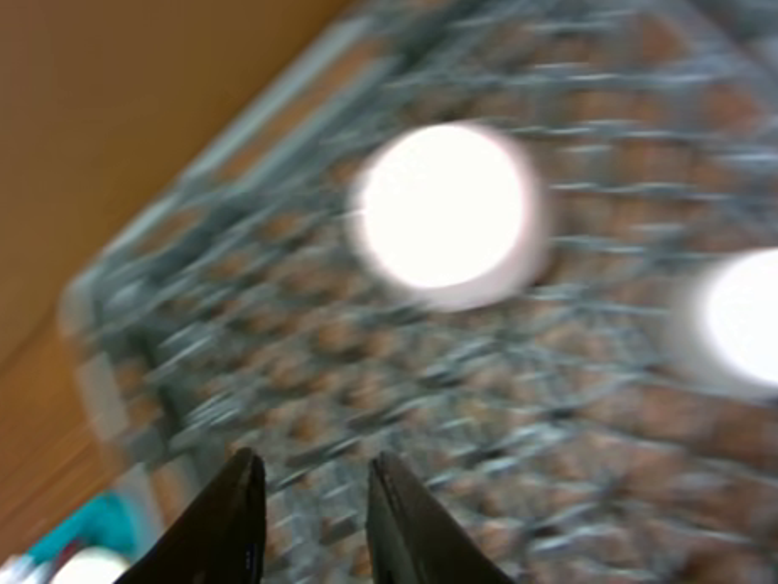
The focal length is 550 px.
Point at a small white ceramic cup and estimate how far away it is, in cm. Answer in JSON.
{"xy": [448, 220], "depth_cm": 31.2}
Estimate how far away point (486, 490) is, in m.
0.36
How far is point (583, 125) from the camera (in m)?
0.37
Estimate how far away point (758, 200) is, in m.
0.32
